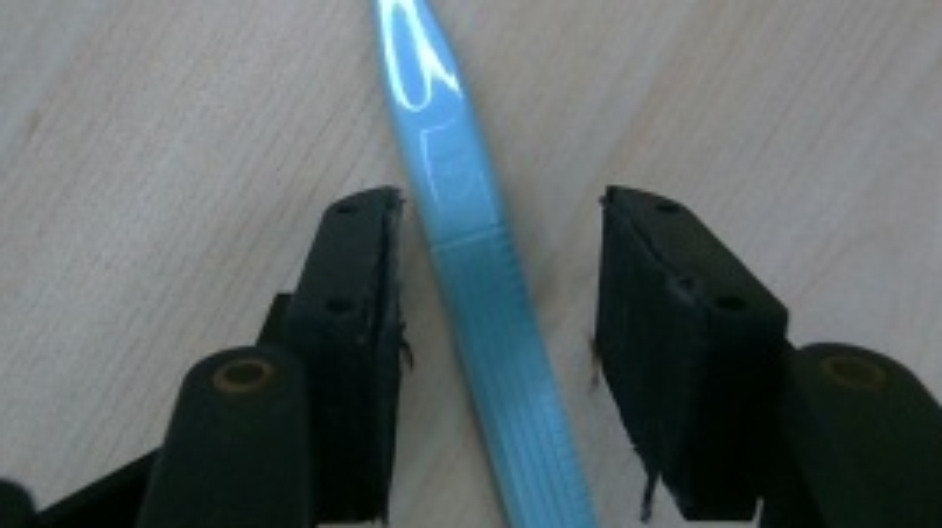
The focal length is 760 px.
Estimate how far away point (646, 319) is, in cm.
8.5
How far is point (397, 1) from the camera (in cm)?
12.1
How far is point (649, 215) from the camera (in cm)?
9.1
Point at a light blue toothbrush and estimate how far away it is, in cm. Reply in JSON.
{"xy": [471, 236], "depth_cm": 11.7}
